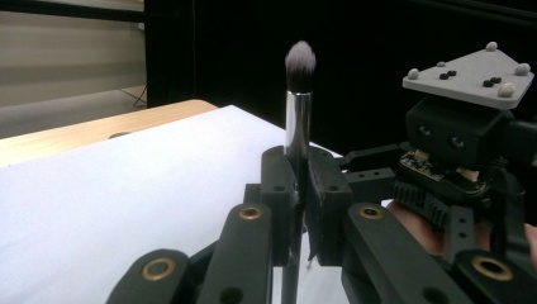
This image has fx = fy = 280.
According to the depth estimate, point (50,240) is 24 cm from the camera.
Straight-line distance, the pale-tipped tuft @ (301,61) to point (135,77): 187 cm.
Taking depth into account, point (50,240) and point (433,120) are 32 cm apart.
